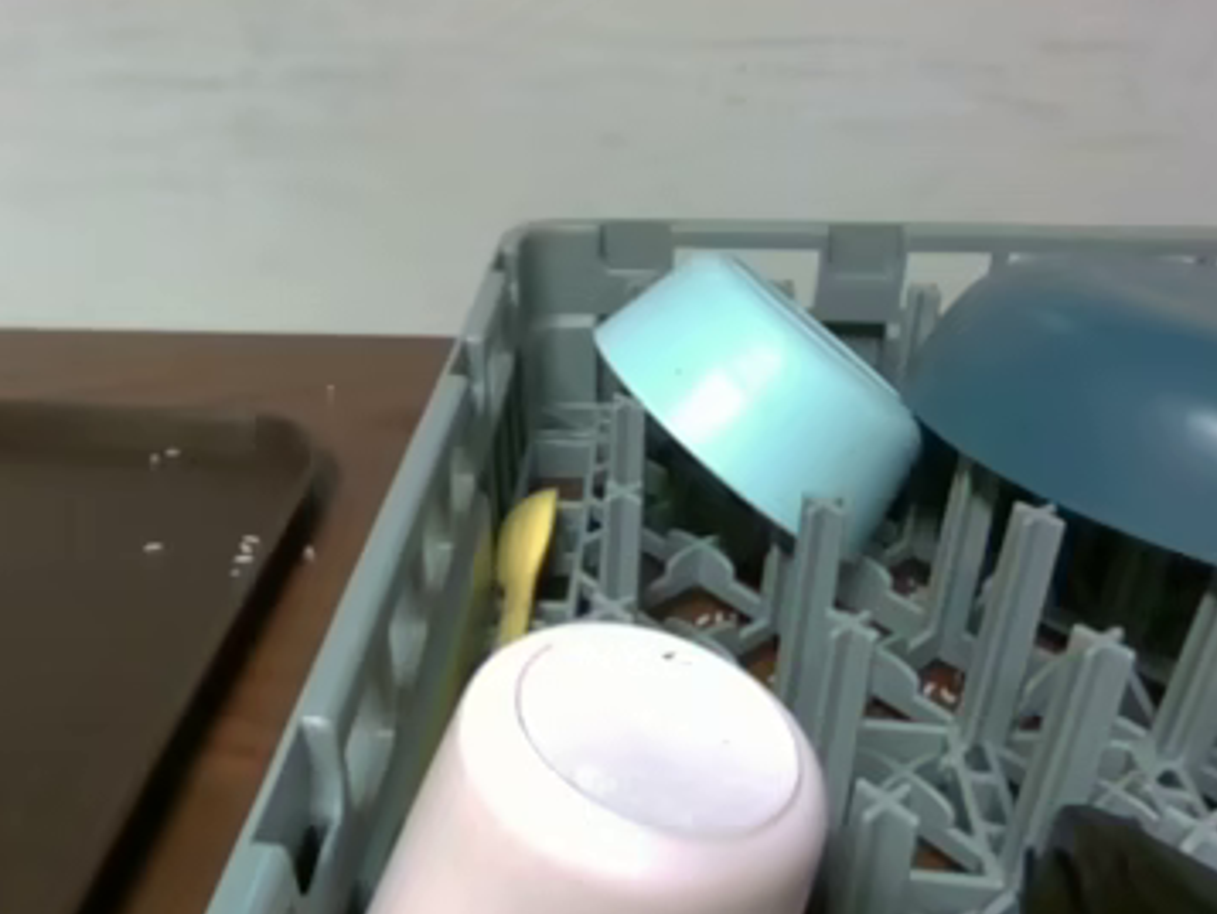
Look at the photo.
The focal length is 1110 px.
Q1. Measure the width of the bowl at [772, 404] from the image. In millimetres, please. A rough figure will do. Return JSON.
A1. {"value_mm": 56}

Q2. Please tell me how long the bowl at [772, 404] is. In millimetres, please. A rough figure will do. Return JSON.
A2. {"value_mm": 102}

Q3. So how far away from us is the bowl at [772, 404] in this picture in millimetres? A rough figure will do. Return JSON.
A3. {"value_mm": 330}

